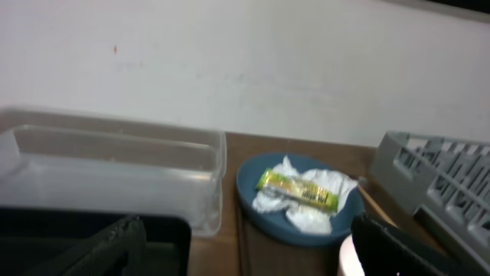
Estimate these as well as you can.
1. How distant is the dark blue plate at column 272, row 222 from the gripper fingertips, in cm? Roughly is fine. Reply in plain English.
About 25 cm from the dark blue plate at column 272, row 222.
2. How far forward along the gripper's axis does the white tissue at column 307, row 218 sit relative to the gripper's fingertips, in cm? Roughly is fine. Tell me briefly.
Close to 22 cm.
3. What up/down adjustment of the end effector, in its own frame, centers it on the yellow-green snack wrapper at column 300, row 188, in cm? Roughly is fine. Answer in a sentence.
The gripper's vertical error to the yellow-green snack wrapper at column 300, row 188, expressed in its own frame, is 19 cm down.
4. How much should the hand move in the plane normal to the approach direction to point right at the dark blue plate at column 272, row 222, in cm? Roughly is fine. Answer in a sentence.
The alignment correction needed for the dark blue plate at column 272, row 222 in gripper coordinates is 3 cm right and 17 cm down.
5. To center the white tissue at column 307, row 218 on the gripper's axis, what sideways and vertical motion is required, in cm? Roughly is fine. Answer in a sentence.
To center the white tissue at column 307, row 218 on the tool axis, the gripper moves 9 cm right and 20 cm down.
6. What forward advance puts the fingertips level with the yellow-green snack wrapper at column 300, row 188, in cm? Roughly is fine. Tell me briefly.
Close to 27 cm.
